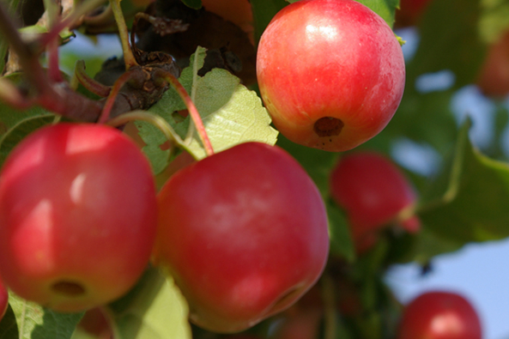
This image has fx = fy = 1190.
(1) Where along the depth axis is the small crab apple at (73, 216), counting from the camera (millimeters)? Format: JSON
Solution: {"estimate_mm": 212}
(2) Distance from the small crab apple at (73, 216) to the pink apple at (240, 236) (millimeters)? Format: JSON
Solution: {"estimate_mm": 33}
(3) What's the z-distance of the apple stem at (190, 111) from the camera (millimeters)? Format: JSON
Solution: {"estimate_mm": 245}
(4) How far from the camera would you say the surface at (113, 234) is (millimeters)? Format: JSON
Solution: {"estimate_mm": 214}
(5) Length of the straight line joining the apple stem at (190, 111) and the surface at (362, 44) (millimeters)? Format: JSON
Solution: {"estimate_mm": 38}
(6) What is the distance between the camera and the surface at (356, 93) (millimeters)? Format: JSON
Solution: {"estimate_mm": 250}
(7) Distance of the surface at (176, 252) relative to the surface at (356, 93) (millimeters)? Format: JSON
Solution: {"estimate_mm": 50}
